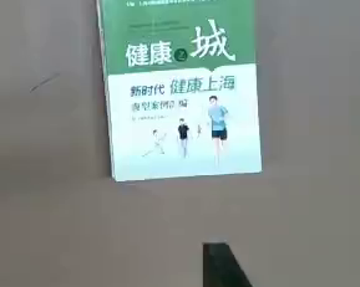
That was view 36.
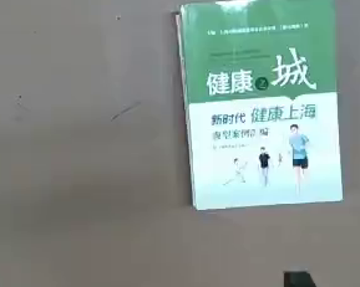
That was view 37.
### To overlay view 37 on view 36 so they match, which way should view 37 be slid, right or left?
Left

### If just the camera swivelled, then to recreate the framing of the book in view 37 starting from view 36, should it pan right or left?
Left

